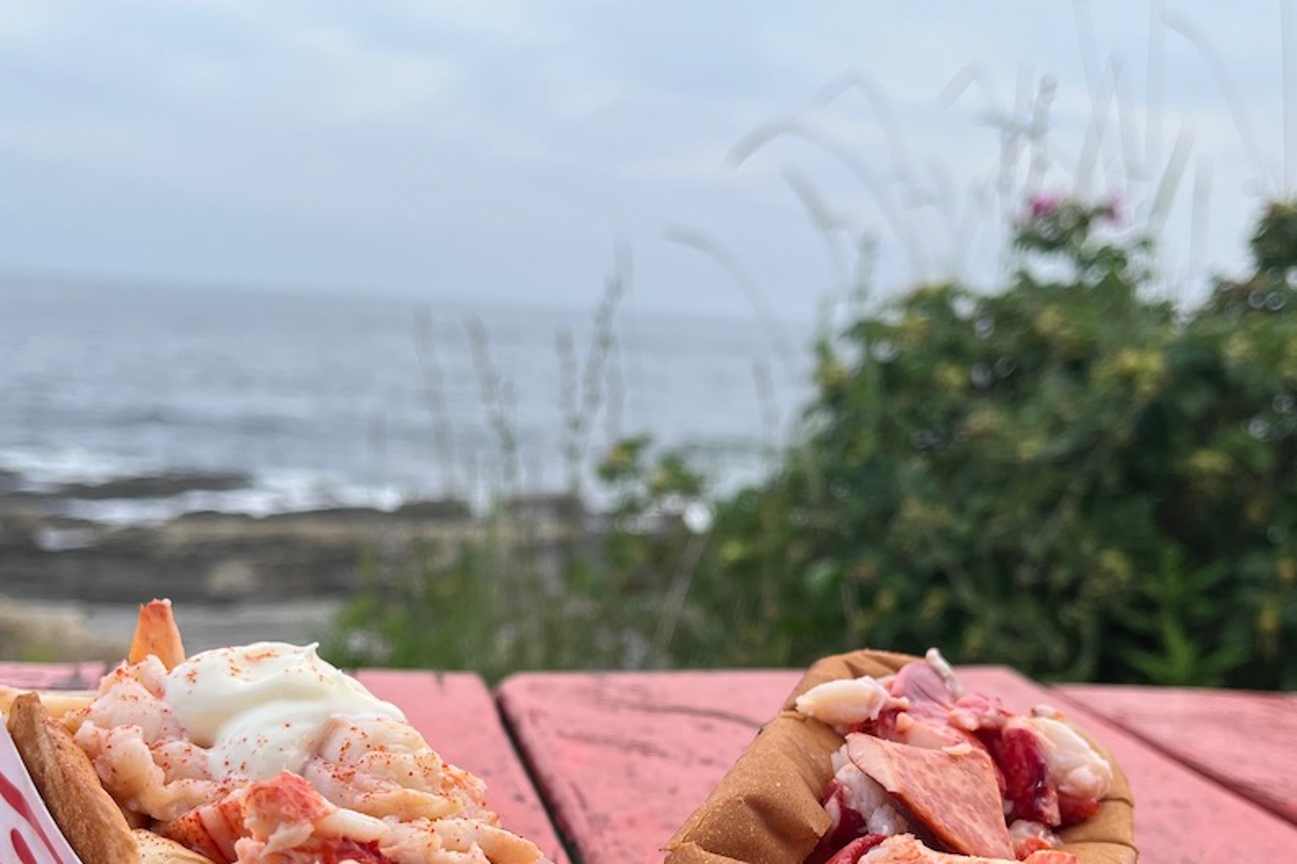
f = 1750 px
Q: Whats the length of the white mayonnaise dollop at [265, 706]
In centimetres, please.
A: 4.5
